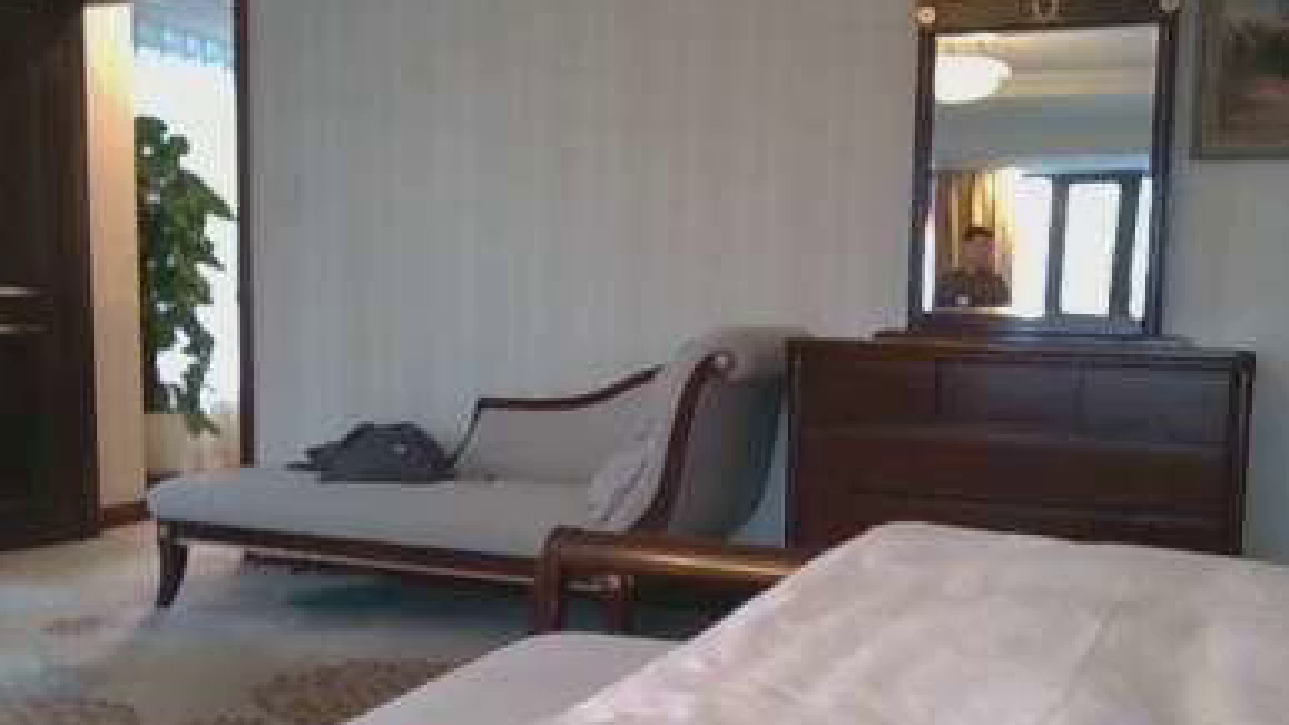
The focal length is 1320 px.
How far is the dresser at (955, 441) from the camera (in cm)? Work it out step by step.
Physical size ≈ 110.4 cm
Endpoints: (788, 439), (1245, 447)
Apparent size = √((1245 - 788)² + (447 - 439)²) = 457 px
Depth = focal length × physical size / apparent size = 1320 × 110.4 / 457 = 318.9 cm
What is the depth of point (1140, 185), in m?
3.440
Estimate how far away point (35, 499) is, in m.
4.675
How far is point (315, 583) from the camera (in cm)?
416.8
